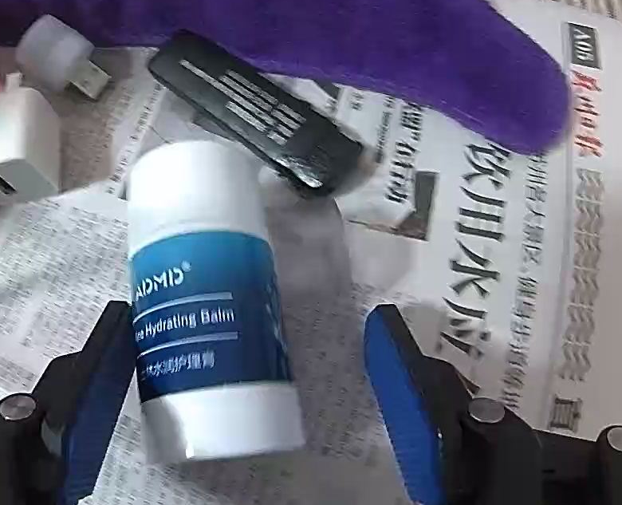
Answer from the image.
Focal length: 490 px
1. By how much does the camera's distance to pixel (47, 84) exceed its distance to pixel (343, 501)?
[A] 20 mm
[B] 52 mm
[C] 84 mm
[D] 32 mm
[D]
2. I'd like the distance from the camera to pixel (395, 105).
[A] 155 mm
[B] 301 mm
[A]
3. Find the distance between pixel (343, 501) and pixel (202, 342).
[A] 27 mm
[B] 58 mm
[B]
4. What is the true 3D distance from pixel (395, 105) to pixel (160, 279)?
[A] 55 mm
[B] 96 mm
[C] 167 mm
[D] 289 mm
[B]
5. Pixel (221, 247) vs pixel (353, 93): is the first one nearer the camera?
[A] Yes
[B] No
[A]
